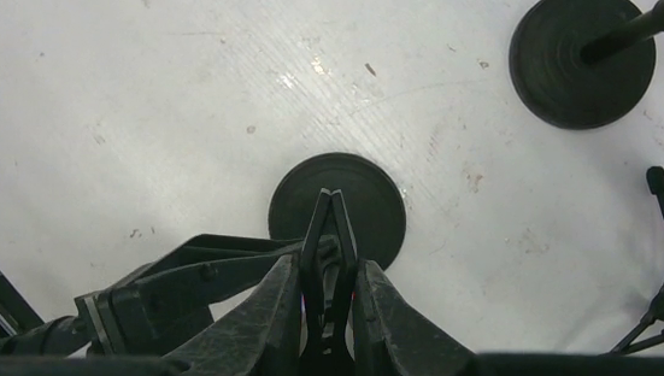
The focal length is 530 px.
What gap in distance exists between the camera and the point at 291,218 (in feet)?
1.386

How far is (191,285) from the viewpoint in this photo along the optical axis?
0.223m

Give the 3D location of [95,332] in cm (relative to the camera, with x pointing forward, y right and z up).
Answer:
(20.5, -9.3, -5.7)

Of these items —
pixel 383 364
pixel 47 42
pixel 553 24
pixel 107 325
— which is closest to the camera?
pixel 383 364

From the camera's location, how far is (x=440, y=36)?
0.433 meters

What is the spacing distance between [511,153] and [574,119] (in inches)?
2.15

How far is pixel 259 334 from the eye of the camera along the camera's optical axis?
87mm

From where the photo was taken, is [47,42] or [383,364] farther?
[47,42]

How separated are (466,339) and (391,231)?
11.2 cm

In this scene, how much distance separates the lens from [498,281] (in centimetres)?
43.1

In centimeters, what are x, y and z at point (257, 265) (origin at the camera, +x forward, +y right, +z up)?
(25.4, -3.6, -3.8)

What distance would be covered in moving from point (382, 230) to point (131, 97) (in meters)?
0.236

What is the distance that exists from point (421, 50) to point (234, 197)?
0.644ft

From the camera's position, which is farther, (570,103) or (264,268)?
(570,103)

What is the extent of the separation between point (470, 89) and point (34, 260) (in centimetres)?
39.3

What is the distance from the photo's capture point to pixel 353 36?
17.11 inches

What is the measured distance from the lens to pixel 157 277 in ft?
0.694

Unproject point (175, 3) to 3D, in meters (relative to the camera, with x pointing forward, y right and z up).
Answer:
(0.438, -0.130, 0.153)

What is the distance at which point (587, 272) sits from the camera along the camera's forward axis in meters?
0.429

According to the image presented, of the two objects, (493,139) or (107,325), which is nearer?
(107,325)

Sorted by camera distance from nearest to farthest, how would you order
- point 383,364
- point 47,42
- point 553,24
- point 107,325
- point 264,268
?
point 383,364 → point 107,325 → point 264,268 → point 553,24 → point 47,42

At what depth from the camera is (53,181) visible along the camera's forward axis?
17.36 inches

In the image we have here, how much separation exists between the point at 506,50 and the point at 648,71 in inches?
4.39
